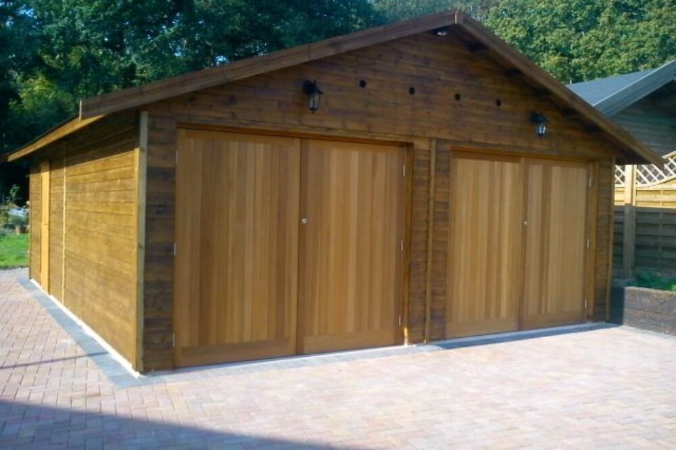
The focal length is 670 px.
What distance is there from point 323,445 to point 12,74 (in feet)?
86.0

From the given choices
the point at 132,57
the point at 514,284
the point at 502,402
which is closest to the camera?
the point at 502,402

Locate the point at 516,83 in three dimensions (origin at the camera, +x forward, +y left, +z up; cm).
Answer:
(845, -226, 179)

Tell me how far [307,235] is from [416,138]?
1.76 metres

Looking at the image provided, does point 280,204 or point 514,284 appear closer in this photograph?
point 280,204

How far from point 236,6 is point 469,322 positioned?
16845 millimetres

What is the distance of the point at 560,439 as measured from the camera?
4859 mm

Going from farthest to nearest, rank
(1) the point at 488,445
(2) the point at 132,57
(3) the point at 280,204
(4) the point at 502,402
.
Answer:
(2) the point at 132,57 → (3) the point at 280,204 → (4) the point at 502,402 → (1) the point at 488,445

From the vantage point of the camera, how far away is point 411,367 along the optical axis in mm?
6844

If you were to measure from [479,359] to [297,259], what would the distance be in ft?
7.35

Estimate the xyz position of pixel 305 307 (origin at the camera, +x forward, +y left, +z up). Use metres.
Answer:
(7.14, 0.35, -0.88)

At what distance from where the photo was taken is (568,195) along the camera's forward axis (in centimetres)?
924

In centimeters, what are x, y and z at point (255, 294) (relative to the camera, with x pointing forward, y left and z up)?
(686, 84, -71)

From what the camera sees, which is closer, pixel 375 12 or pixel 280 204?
pixel 280 204

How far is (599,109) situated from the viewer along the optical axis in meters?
13.4

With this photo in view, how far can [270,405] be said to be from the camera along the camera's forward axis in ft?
17.9

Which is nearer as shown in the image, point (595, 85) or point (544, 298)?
point (544, 298)

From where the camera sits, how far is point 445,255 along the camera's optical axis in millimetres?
7992

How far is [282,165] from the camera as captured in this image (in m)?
6.97

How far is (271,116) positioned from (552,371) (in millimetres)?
3858

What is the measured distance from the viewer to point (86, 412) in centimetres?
515

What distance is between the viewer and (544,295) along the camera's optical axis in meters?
9.01

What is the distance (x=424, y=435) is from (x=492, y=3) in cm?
4070
